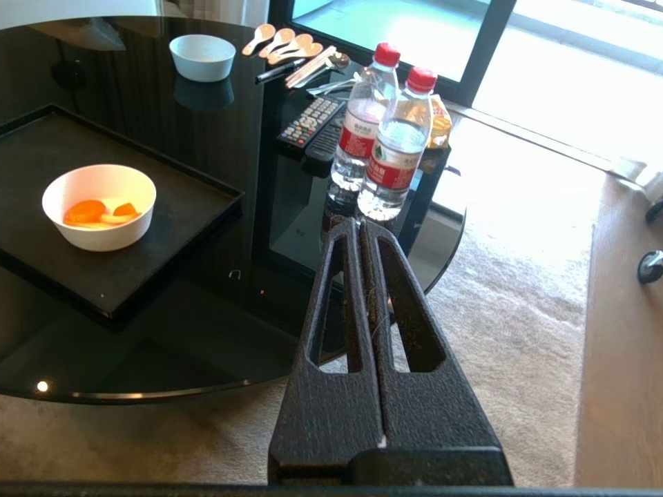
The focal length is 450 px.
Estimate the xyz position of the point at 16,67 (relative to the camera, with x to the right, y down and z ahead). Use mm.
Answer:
(-553, -318, 767)

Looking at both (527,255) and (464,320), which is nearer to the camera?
(464,320)

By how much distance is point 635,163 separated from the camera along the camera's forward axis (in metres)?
1.69

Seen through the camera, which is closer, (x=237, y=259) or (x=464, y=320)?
(x=237, y=259)

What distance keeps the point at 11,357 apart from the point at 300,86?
68.6 cm

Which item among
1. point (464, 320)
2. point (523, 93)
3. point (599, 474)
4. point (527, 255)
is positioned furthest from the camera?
point (523, 93)

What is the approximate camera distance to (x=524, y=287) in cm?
122.9

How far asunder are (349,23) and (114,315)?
2007mm

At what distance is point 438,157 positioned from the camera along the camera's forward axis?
80.0 cm

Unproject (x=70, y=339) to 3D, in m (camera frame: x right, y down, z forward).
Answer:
(-0.260, 0.090, 0.436)

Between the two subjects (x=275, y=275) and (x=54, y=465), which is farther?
(x=54, y=465)

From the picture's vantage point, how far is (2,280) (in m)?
0.47

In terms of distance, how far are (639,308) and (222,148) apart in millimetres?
1226

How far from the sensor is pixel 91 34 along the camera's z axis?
0.90m

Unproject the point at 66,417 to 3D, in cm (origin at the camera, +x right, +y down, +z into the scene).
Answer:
(-47.8, 30.5, 79.0)

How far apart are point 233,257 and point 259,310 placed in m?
0.09

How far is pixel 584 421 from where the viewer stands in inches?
38.81

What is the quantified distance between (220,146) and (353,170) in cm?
22.2

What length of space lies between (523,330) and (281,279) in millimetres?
819

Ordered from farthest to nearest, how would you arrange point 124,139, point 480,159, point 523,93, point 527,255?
point 523,93, point 480,159, point 527,255, point 124,139

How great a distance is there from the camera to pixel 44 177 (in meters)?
0.58

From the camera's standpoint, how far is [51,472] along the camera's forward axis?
0.73m

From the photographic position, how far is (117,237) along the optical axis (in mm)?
497
